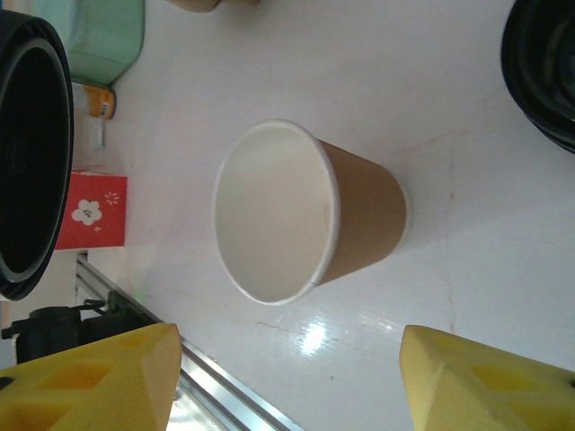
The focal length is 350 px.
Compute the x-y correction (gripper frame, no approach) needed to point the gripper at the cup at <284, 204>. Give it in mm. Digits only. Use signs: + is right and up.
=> -4, -20
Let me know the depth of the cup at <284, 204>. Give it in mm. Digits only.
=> 220
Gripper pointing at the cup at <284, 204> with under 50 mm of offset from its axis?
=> Yep.
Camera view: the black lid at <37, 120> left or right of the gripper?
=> left
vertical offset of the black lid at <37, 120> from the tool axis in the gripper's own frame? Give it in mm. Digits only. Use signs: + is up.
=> 45
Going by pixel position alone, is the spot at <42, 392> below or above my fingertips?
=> Below.
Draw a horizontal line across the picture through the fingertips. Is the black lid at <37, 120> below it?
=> Nope.
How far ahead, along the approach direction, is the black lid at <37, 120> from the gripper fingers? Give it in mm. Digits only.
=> 64
